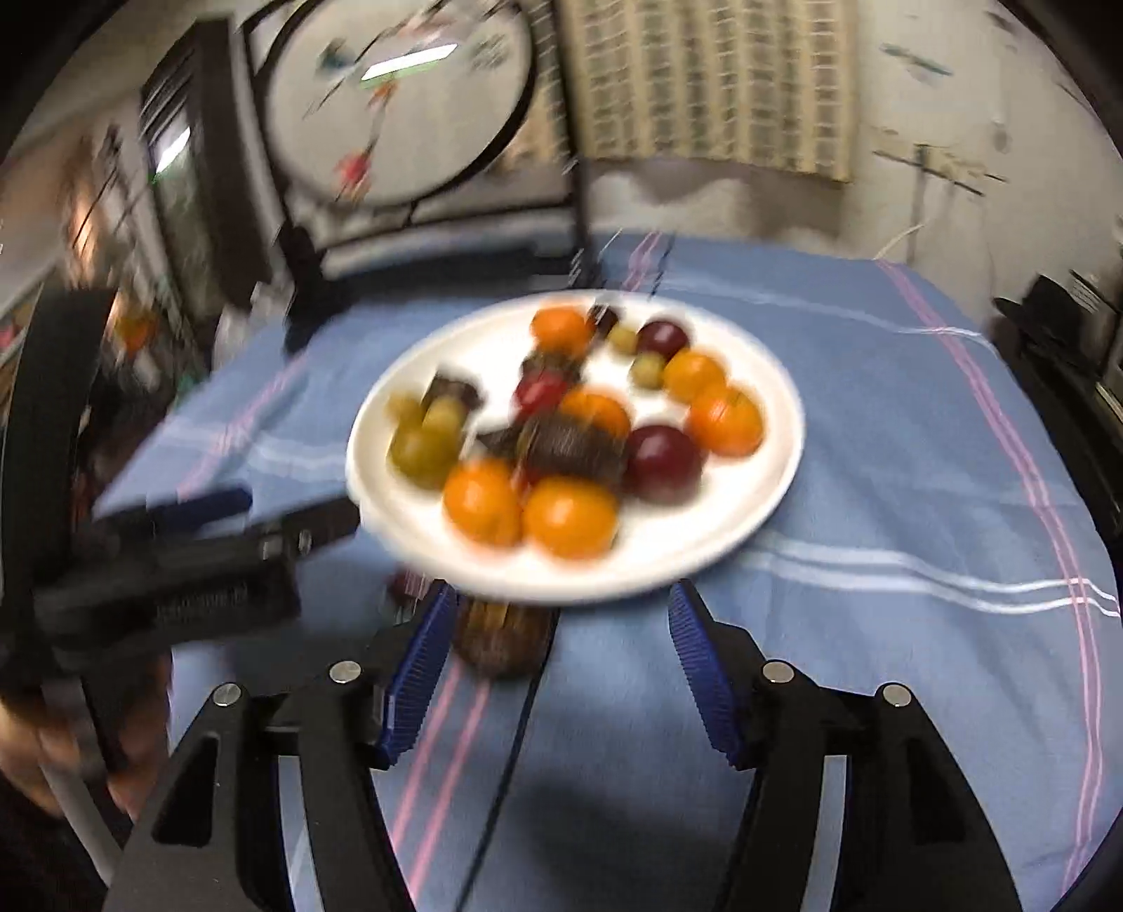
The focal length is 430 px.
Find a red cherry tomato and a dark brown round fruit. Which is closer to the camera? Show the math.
Red cherry tomato: pixel (540, 391), depth ~ 24.1 cm
Dark brown round fruit: pixel (665, 460), depth ~ 18.2 cm
Compare the depths: 18.2 < 24.1
Answer: dark brown round fruit
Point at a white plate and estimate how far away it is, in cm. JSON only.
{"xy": [660, 546], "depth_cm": 18.9}
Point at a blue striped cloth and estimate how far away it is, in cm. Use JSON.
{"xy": [910, 568], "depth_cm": 16.0}
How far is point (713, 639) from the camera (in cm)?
8.8
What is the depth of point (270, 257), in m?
1.187
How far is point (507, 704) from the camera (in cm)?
15.3
